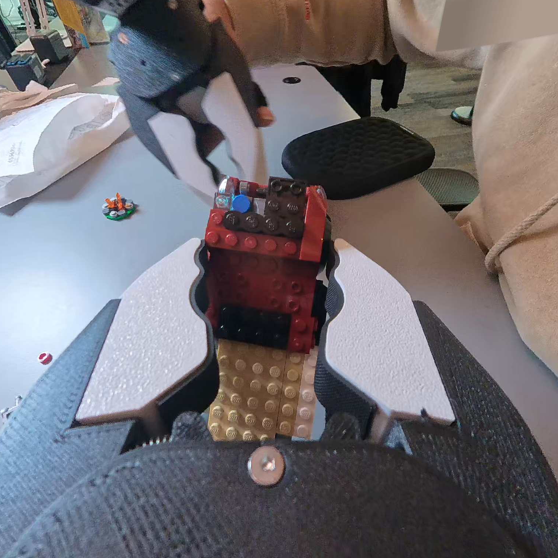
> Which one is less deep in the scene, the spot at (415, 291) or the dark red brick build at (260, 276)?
The dark red brick build at (260, 276).
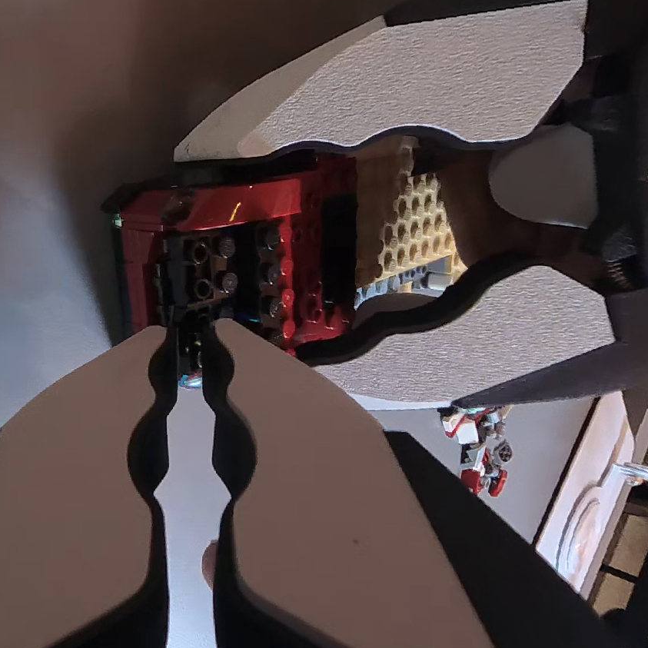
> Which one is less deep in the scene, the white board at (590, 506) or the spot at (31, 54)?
The spot at (31, 54).
